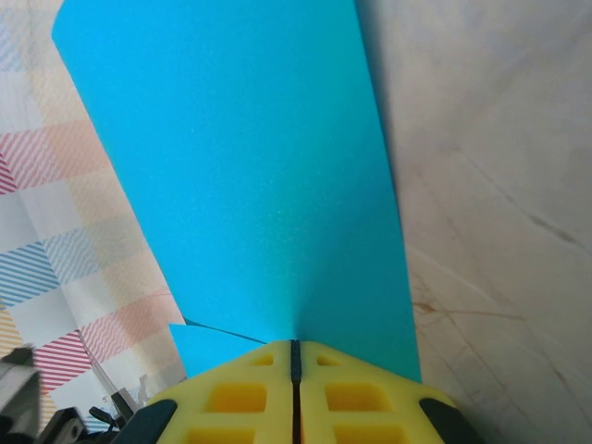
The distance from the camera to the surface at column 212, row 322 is 12.9 centimetres.
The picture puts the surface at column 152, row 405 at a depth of 6.2 centimetres.
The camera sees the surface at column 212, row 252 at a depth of 10.8 centimetres.
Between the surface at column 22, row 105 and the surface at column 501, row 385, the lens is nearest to the surface at column 501, row 385.
